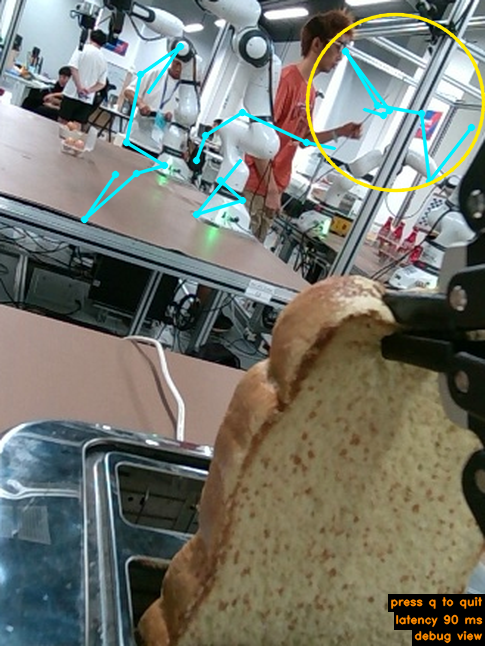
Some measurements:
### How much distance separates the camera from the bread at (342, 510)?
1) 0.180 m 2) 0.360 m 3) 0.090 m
1) 0.180 m

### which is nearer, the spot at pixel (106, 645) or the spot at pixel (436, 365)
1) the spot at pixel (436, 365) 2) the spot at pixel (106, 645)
1) the spot at pixel (436, 365)

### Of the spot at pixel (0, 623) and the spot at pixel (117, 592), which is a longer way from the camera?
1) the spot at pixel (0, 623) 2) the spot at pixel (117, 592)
2) the spot at pixel (117, 592)

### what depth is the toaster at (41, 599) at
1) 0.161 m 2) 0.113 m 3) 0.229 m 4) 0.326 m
1) 0.161 m

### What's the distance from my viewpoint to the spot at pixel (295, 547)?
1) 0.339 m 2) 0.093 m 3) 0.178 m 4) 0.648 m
3) 0.178 m

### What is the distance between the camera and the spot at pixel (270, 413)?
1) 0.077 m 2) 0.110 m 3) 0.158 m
3) 0.158 m

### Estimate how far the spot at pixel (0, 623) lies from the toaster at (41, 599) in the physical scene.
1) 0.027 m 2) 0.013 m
2) 0.013 m

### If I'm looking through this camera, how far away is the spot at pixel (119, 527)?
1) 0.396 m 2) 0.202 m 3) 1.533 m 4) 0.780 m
2) 0.202 m

